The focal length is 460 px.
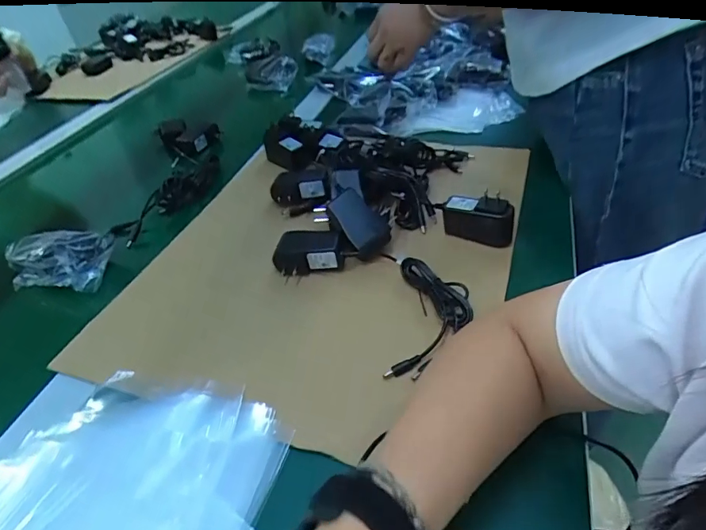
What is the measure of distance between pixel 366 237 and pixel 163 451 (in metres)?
0.263

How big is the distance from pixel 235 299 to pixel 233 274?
0.091ft

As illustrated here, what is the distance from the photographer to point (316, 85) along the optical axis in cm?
89.4

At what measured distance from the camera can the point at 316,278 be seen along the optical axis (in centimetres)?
48.7

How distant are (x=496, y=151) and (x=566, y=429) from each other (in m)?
0.424

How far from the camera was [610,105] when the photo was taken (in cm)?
47.0

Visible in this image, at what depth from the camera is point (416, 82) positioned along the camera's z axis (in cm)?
77.7

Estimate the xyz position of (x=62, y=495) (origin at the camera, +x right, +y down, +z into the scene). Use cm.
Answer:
(-21.1, 16.7, 33.2)

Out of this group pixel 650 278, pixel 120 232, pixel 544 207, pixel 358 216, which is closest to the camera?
pixel 650 278

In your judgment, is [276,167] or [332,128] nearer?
[276,167]

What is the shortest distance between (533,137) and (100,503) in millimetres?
621

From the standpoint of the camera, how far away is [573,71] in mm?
480

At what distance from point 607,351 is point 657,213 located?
0.386 m

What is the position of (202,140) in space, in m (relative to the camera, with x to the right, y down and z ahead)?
(-0.253, -0.210, 0.771)

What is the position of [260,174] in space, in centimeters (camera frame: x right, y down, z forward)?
(-12.9, -12.7, 63.9)

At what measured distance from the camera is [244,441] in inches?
13.91

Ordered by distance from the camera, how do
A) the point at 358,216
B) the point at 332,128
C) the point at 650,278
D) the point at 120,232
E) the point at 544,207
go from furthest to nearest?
the point at 332,128
the point at 120,232
the point at 544,207
the point at 358,216
the point at 650,278

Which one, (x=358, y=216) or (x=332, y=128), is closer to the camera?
(x=358, y=216)

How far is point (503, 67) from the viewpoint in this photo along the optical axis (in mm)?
784

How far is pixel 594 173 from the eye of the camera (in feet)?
1.715

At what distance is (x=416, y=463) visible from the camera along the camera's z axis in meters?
0.293

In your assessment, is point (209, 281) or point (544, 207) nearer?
point (209, 281)
